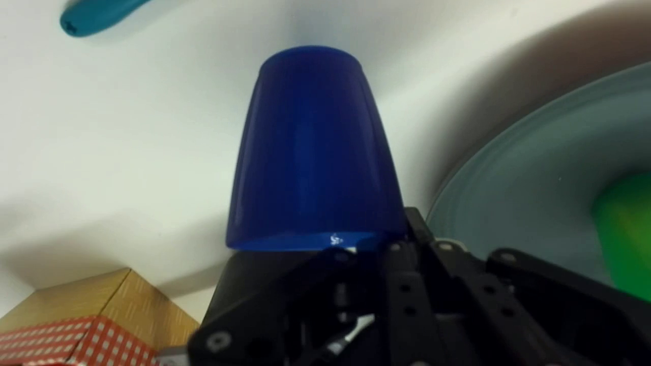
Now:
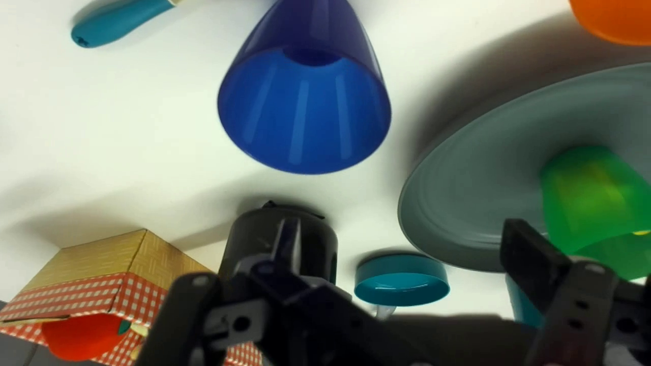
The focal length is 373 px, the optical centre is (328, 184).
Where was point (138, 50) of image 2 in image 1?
[132, 43]
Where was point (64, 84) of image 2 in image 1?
[50, 84]
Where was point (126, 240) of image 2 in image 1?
[106, 280]
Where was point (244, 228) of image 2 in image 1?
[238, 265]
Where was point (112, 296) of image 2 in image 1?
[74, 342]
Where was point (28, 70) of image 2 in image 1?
[13, 66]
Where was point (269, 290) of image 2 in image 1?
on the gripper
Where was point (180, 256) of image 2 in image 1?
[166, 304]
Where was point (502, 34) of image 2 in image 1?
[543, 30]
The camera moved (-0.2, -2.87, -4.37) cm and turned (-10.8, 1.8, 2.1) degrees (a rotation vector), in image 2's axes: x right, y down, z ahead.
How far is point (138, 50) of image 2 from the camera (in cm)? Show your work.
In image 1: (132, 43)
Lens distortion: small
Corrected for the turn = (132, 43) rotated by (10.8, -1.8, -2.1) degrees = (90, -40)
Disparity in y = -40 - 50 = -90 px
Pixels from centre = -40 - 184 = -224 px
Depth = (focal length · move down - pixels from centre · move ahead) / disparity = (373 · (-2.87) - (-224) · (-4.37)) / (-90) = (-1070.51 - 978.88) / (-90) = -2049.39 / (-90) = 22.8 cm
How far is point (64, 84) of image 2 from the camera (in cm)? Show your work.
In image 1: (50, 84)
Lens distortion: small
Corrected for the turn = (50, 84) rotated by (10.8, -1.8, -2.1) degrees = (5, 12)
Disparity in y = 12 - 84 = -72 px
Pixels from centre = 12 - 184 = -172 px
Depth = (focal length · move down - pixels from centre · move ahead) / disparity = (373 · (-2.87) - (-172) · (-4.37)) / (-72) = (-1070.51 - 751.64) / (-72) = -1822.15 / (-72) = 25.3 cm
